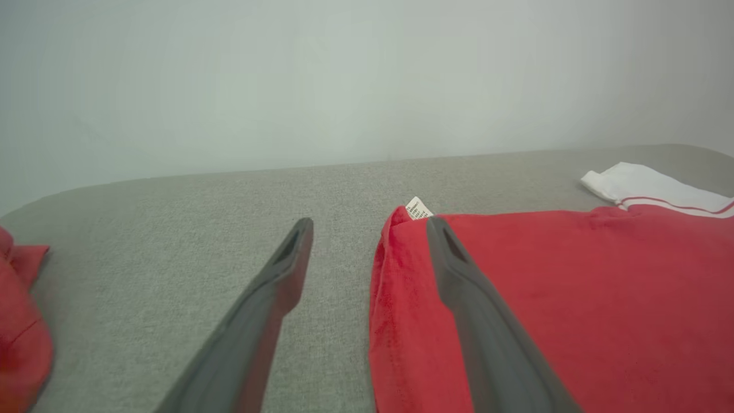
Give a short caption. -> Gripper over fabrics on a grey surface
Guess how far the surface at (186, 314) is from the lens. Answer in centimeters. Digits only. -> 17
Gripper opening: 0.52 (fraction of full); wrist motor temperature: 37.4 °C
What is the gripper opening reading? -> The gripper opening reads 0.52 of full.
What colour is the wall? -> Pale grey-white
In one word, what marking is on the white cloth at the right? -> Stripe
